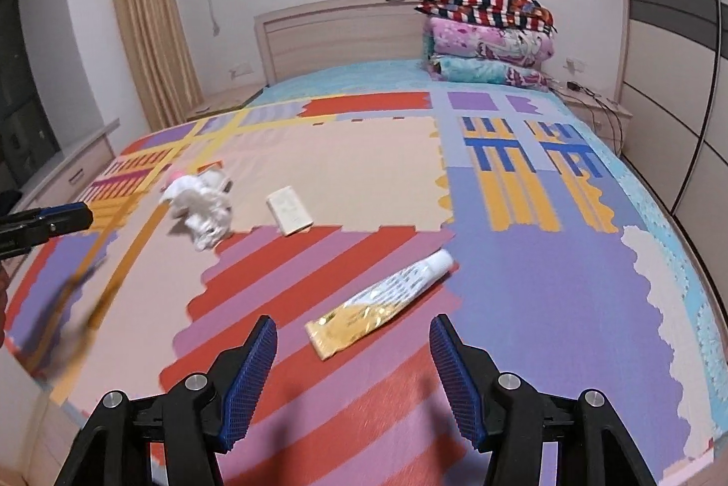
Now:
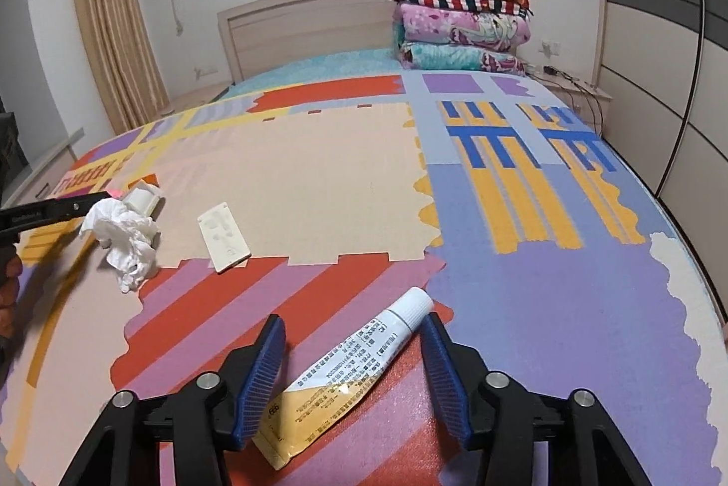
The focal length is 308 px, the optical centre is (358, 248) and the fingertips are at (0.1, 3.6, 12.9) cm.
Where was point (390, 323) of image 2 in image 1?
[421, 269]
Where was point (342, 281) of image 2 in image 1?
[380, 244]
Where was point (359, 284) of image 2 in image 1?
[393, 245]
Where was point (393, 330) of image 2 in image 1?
[423, 273]
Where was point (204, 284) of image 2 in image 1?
[273, 244]
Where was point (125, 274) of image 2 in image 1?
[203, 235]
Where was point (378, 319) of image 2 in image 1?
[408, 264]
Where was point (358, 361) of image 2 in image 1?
[395, 291]
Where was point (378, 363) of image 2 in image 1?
[409, 294]
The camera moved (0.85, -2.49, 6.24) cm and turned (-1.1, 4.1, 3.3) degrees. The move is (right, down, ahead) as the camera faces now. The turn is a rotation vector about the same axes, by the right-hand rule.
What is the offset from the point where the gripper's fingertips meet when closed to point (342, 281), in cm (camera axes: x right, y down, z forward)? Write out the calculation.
In image 1: (380, 244)
Lens distortion: small
Without the rotation = (380, 244) rotated by (1.1, -4.1, -3.3) degrees = (358, 237)
Disparity in y = 237 - 281 = -44 px
Pixels from centre = 237 - 248 = -11 px
Depth = (focal length * move down - pixels from centre * move ahead) / disparity = (308 * (-2.49) - (-11) * 6.24) / (-44) = (-766.92 - (-68.64)) / (-44) = -698.28 / (-44) = 15.9 cm
Right of the camera = (x - centre x) * depth / focal length = (342 - 358) * 15.9 / 308 = -0.8 cm
Down from the camera = (y - centre y) * depth / focal length = (281 - 248) * 15.9 / 308 = 1.7 cm
From the fingertips = (right, down, depth) - fingertips = (-0.8, 1.7, 15.9) - (0.1, 3.6, 12.9) = (-0.9, -1.9, 3.0) cm
Between the fingers? no
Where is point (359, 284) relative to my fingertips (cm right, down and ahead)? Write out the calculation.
In image 1: (393, 245)
Lens distortion: small
Without the rotation = (393, 245) rotated by (1.1, -4.1, -3.3) degrees = (370, 238)
Disparity in y = 238 - 284 = -46 px
Pixels from centre = 238 - 248 = -10 px
Depth = (focal length * move down - pixels from centre * move ahead) / disparity = (308 * (-2.49) - (-10) * 6.24) / (-46) = (-766.92 - (-62.4)) / (-46) = -704.52 / (-46) = 15.3 cm
Right of the camera = (x - centre x) * depth / focal length = (359 - 358) * 15.3 / 308 = 0.0 cm
Down from the camera = (y - centre y) * depth / focal length = (284 - 248) * 15.3 / 308 = 1.8 cm
From the fingertips = (right, down, depth) - fingertips = (0.0, 1.8, 15.3) - (0.1, 3.6, 12.9) = (-0.1, -1.8, 2.4) cm
Between the fingers? no
